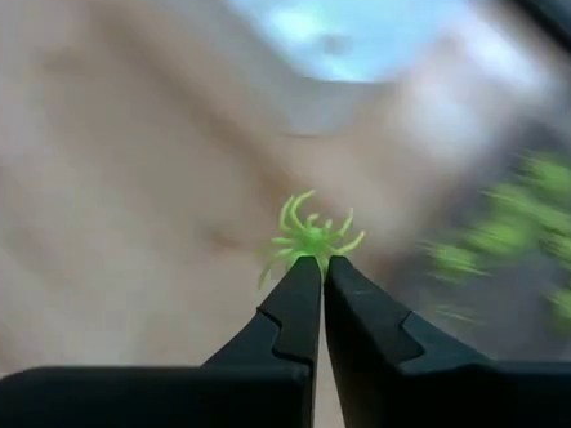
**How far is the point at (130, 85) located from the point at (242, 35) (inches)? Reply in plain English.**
Between the point at (130, 85) and the point at (242, 35), the distance is 3.1 in.

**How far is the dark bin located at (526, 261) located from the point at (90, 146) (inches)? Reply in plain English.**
Between the dark bin located at (526, 261) and the point at (90, 146), the distance is 10.6 in.

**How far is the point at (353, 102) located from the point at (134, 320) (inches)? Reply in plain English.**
Between the point at (353, 102) and the point at (134, 320), the distance is 7.3 in.

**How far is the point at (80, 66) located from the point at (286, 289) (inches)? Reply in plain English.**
Between the point at (80, 66) and the point at (286, 289), the distance is 9.1 in.

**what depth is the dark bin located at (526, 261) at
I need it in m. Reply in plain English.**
The dark bin located at (526, 261) is at a depth of 0.255 m.

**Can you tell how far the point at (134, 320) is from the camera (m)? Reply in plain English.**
Relative to the camera, the point at (134, 320) sits at a depth of 0.222 m.

